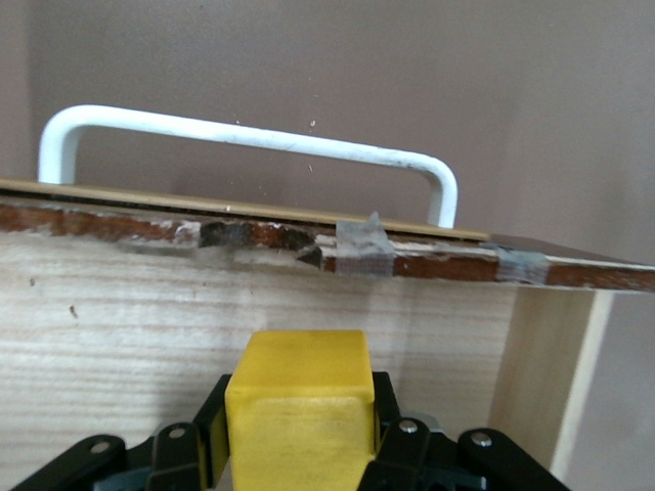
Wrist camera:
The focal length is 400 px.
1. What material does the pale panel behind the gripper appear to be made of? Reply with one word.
Wood
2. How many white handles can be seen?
There is one white handle.
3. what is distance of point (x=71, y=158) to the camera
~15.1 centimetres
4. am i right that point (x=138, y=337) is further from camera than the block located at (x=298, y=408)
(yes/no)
Yes
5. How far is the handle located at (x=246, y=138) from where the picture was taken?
~15.4 centimetres
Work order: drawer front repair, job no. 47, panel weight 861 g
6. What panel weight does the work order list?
861 g
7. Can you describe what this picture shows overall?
A pale wooden box or drawer with a worn, dark brown edge fills the middle of the view, with a white bar-shaped handle standing above it and bits of tape stuck along the edge. At the bottom, a yellow block sits between black mechanical parts with screws. A plain brownish-grey surface fills the background.
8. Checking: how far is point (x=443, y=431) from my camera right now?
~23.6 centimetres
